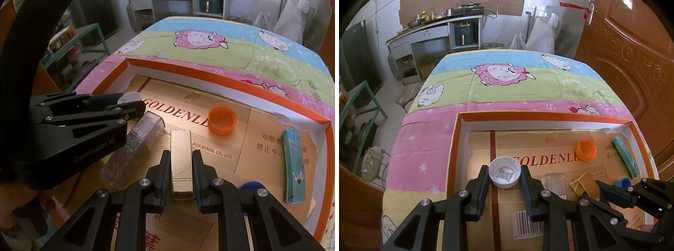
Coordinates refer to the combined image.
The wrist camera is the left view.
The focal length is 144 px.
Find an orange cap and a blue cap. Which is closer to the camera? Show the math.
Orange cap: at (222, 120), depth ≈ 14.9 cm
Blue cap: at (251, 185), depth ≈ 9.6 cm
Depths: 9.6 < 14.9
Closer: blue cap
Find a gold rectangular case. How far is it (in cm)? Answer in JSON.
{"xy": [181, 158], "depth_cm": 11.2}
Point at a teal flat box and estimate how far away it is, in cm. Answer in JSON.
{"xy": [294, 165], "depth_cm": 10.3}
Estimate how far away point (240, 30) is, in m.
0.30
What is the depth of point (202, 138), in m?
0.14
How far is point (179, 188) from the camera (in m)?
0.10
